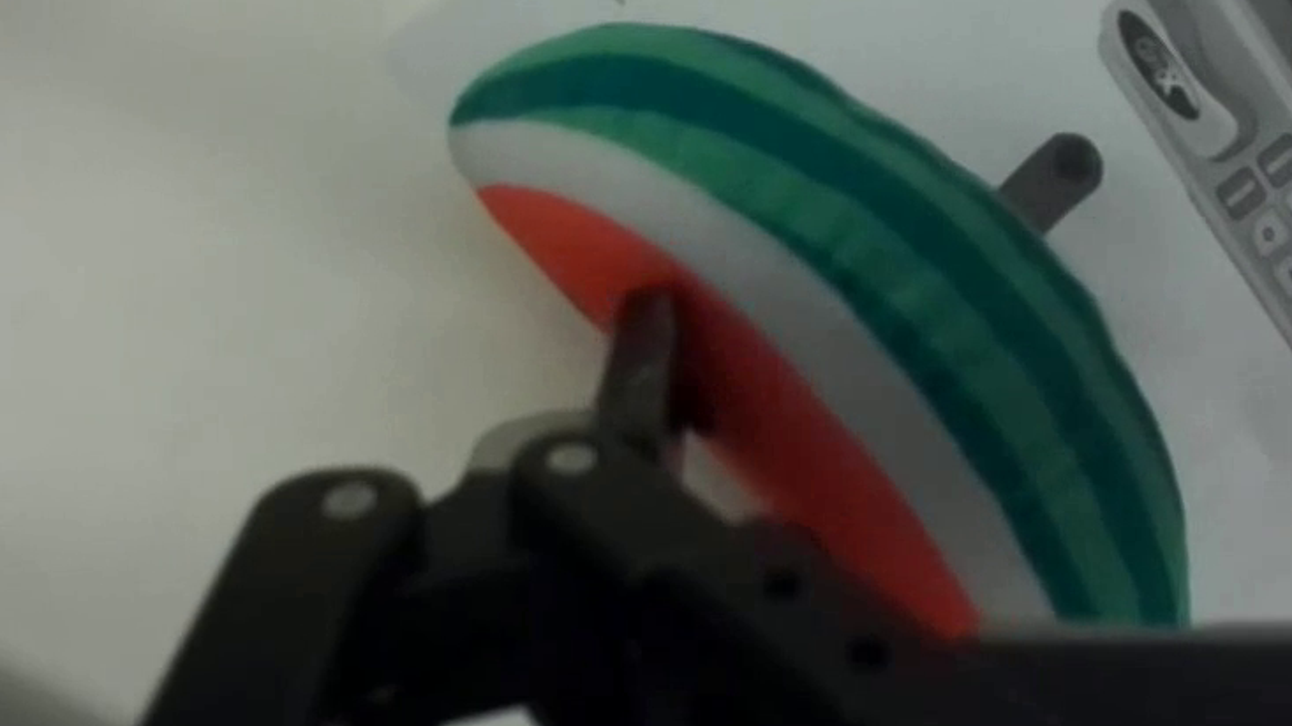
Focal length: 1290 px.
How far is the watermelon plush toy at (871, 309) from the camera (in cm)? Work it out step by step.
Actual size ≈ 4.8 cm
Edges: (721, 453), (994, 194)
Size in pixels = √((994 - 721)² + (453 - 194)²) = 376 px
Depth = focal length · actual size / size in pixels = 1290 · 4.8 / 376 = 16.5 cm
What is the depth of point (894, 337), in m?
0.152
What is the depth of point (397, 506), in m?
0.110
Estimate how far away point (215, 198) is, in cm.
19.9
